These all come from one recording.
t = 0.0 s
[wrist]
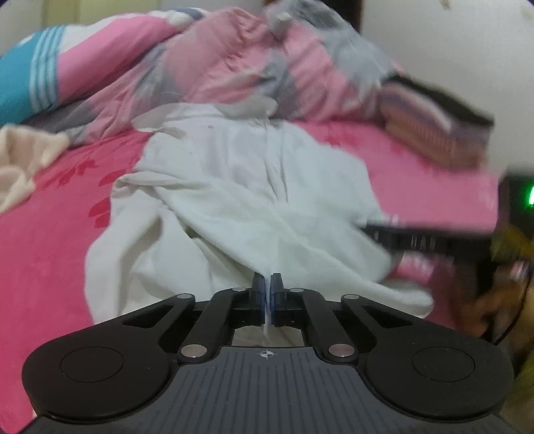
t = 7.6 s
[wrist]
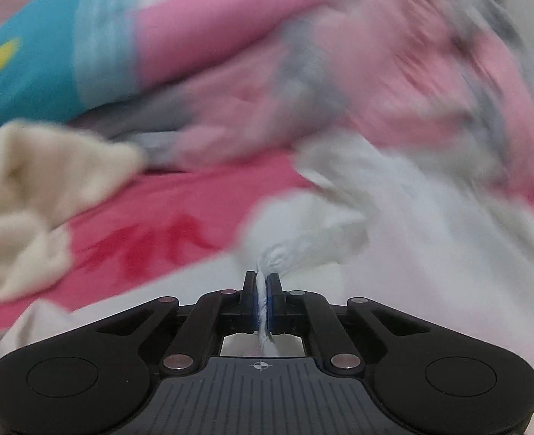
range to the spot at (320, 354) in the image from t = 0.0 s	6.0cm
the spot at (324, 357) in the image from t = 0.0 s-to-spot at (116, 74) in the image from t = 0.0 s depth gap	39.7cm
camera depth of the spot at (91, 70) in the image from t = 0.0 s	39.5cm
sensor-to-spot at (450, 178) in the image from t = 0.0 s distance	40.9cm
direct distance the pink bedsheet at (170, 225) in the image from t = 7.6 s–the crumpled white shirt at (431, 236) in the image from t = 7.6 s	27.6cm
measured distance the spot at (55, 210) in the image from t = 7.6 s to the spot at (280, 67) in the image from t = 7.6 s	34.7cm
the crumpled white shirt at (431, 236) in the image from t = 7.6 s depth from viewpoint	26.7cm
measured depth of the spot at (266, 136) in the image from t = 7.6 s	36.6cm
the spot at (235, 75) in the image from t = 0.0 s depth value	52.0cm
